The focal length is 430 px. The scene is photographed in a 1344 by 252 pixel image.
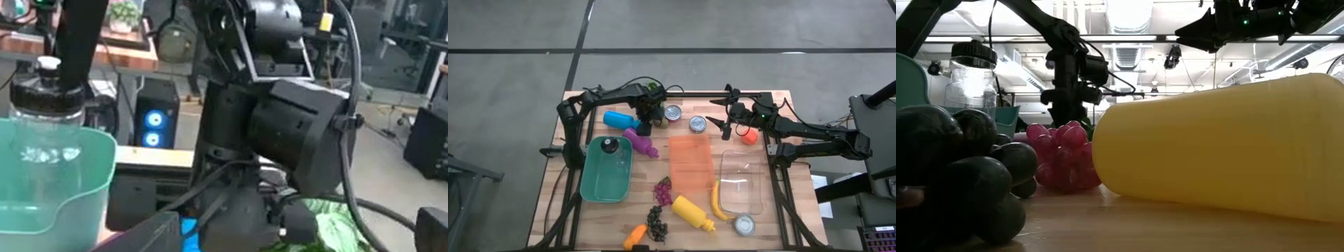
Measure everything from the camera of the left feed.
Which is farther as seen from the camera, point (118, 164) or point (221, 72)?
point (118, 164)

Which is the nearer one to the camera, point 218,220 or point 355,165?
point 218,220

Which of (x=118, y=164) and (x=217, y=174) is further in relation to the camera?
(x=118, y=164)

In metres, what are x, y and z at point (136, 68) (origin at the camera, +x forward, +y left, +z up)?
(1.603, 0.310, 0.203)

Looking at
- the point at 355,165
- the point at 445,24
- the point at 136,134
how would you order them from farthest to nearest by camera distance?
the point at 445,24
the point at 355,165
the point at 136,134

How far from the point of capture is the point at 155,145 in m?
2.417

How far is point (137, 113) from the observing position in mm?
2384

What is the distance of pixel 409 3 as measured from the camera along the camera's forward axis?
4.876m

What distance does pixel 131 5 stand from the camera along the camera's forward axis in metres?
2.000

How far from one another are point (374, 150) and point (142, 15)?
7.943ft

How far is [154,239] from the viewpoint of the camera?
3.43 inches

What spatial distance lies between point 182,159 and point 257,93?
1.705 ft

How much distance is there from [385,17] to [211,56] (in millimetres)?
5082

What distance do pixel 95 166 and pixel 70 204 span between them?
130 mm

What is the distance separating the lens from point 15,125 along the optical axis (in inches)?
21.23

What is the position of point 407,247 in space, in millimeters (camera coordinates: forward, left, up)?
(2198, -992, -653)

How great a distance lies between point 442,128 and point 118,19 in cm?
251.1

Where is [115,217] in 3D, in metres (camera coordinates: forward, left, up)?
(0.350, 0.086, -0.073)

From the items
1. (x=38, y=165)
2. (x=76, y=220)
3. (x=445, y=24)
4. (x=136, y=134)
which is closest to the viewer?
(x=76, y=220)

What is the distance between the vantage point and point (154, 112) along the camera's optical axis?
236.9 centimetres

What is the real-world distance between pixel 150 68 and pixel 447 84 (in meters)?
2.755

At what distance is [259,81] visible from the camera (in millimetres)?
311

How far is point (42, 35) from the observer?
1571mm
